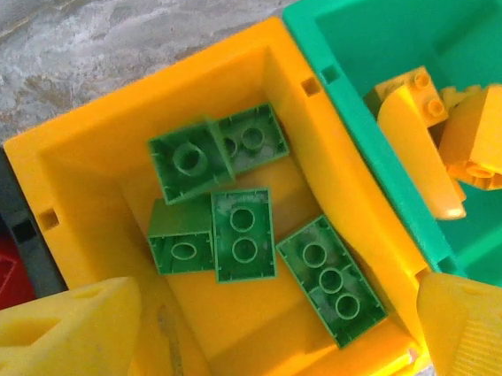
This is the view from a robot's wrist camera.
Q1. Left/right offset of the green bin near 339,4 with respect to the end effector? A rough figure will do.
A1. right 1 inch

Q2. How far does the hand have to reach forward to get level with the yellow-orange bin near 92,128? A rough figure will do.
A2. 2 inches

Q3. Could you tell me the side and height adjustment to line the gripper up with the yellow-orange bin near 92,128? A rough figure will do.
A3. left 3 inches, up 1 inch

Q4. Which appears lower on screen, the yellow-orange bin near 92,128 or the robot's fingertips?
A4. the robot's fingertips

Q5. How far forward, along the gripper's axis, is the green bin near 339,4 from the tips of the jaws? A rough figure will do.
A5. 4 inches

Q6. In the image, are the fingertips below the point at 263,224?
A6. yes

